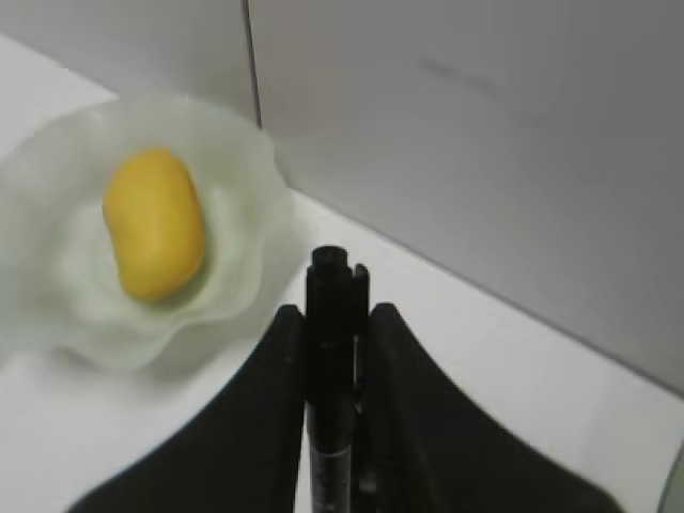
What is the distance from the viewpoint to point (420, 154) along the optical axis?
0.325 m

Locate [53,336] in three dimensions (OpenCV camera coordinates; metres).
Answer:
(-0.180, 0.061, 0.328)

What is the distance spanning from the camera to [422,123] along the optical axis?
0.305 meters

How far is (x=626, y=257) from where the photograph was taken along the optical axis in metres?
0.293

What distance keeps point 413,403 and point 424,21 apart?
224mm

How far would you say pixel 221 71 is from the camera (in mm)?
375

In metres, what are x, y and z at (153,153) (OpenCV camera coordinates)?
(-0.137, -0.060, 0.380)

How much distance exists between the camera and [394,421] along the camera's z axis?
81mm

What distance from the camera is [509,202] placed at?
12.28 inches

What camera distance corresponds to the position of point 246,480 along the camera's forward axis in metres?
0.060

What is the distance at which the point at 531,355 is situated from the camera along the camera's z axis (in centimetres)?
36.2

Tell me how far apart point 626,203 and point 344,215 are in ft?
0.677

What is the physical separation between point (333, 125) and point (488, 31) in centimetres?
13.1

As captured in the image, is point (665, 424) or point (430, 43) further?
point (665, 424)

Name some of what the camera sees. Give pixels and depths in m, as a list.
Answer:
- black pen (329,363): 0.114 m

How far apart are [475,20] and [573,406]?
0.250 m

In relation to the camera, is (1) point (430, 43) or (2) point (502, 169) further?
(2) point (502, 169)
